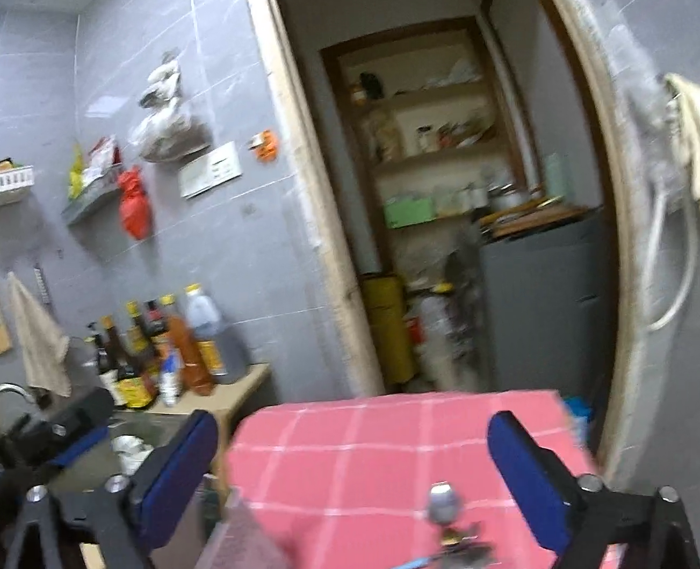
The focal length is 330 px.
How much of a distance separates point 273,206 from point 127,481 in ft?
2.194

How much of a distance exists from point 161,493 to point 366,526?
0.315 metres

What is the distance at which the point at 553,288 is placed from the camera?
92.2 centimetres

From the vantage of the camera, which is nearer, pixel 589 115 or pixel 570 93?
pixel 589 115

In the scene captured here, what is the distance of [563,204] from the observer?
41.40 inches

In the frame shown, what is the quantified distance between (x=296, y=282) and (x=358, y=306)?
0.508 feet

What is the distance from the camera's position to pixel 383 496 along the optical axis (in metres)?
0.323

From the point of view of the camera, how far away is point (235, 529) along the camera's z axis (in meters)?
0.198

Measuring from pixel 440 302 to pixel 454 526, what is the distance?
1.429 meters

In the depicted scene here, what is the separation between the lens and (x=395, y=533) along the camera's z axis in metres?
0.271

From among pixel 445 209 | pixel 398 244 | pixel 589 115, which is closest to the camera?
pixel 589 115

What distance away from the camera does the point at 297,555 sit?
26.1 centimetres

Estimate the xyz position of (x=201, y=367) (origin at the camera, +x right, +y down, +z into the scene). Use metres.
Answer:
(-0.345, 0.186, 0.692)

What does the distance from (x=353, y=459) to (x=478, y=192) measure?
162.2 centimetres

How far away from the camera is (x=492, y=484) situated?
11.72 inches

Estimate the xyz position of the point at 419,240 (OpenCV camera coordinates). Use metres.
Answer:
(0.412, -0.266, 1.922)

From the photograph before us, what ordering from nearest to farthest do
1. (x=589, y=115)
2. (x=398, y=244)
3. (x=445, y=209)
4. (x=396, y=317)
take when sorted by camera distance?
(x=589, y=115), (x=396, y=317), (x=445, y=209), (x=398, y=244)

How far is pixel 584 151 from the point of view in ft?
2.934

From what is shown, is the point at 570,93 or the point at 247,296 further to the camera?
the point at 570,93

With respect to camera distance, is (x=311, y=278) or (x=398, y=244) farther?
(x=398, y=244)

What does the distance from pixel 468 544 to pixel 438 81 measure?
6.505 feet

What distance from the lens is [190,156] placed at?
0.681 meters

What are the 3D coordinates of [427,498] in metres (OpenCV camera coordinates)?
(0.089, 0.240, 0.308)
